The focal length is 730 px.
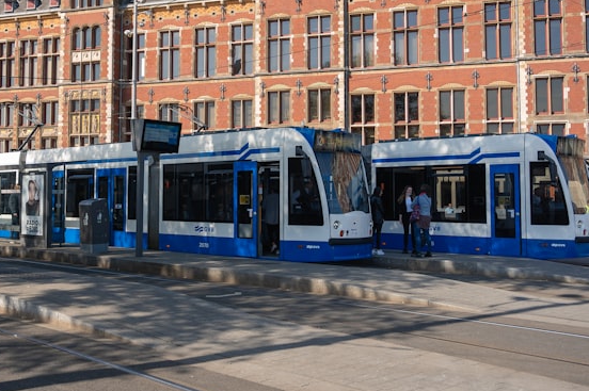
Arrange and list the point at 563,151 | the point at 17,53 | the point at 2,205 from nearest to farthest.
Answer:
the point at 563,151 → the point at 2,205 → the point at 17,53

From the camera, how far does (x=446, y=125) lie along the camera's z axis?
38586mm

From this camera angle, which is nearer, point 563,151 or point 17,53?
point 563,151

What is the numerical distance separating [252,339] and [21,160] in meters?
16.1

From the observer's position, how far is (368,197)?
18.0 metres

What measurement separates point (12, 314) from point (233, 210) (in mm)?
8433

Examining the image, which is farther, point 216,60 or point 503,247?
point 216,60

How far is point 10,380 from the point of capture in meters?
6.75

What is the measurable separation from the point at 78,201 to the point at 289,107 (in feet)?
65.7

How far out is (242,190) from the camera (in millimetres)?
18087

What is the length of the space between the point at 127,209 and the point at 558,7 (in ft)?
83.4

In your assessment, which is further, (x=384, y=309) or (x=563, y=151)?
(x=563, y=151)

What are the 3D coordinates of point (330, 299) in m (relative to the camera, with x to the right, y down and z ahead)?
(0.59, 1.78, 12.73)

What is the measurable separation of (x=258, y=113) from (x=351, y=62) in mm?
5798

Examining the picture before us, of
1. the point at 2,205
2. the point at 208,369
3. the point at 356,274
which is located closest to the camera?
the point at 208,369

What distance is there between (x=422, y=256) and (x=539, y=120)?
20769 millimetres

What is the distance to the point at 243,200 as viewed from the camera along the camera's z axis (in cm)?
1818

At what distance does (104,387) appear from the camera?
667cm

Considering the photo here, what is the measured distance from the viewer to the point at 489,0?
37.6m

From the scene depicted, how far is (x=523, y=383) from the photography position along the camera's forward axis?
7.08m

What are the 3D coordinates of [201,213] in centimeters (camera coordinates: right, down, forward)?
(-246, 47, 1914)

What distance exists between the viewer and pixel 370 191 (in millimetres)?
21552

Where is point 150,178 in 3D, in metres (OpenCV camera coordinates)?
(-3.97, -0.47, 19.97)
